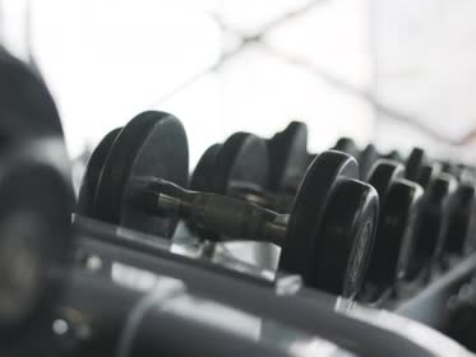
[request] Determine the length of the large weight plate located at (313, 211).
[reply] Best guess, 132 mm.
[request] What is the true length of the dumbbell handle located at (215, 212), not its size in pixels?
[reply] Around 163 mm, longest side.
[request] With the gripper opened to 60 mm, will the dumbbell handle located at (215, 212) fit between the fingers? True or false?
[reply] true
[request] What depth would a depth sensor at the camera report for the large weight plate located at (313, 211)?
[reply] 1071 mm, roughly.
